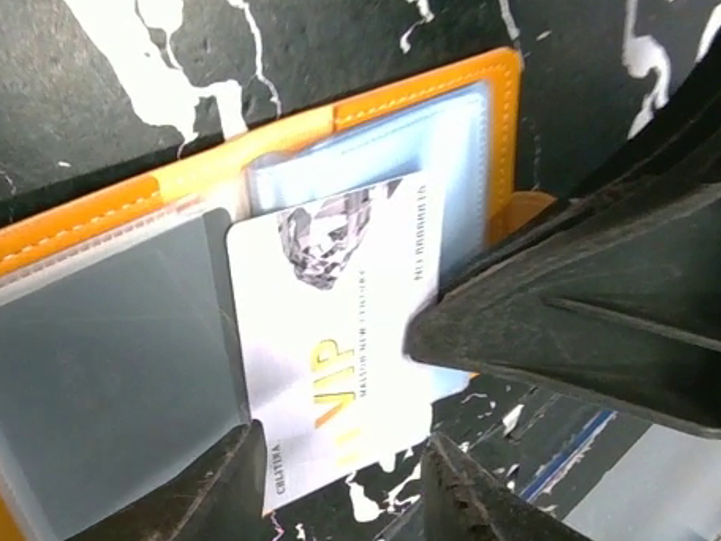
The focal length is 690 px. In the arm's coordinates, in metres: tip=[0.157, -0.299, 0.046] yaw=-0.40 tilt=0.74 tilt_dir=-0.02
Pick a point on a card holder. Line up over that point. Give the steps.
Card holder: pixel (13, 423)
Where the gripper would land: (274, 384)
Gap right in the image ≈ -0.056 m
Gap up in the image ≈ 0.017 m, after correcting for the viewing angle (in raw pixels, the point is below the landing spot)
Image right, in the arm's axes = (cos(yaw), sin(yaw)) = (cos(-0.40), sin(-0.40)) = (0.921, -0.389)
Image up, in the arm's axes = (-sin(yaw), cos(yaw)) = (0.389, 0.921)
Move = gap right × image right + gap up × image up = -0.056 × (0.921, -0.389) + 0.017 × (0.389, 0.921) = (-0.045, 0.037) m
Target = tip + move = (0.157, -0.299) + (-0.045, 0.037) = (0.112, -0.262) m
Length of the move = √((-0.045)² + 0.037²) = 0.058 m
Lined up already (within 0.02 m)? 0.058 ≥ 0.02, so no
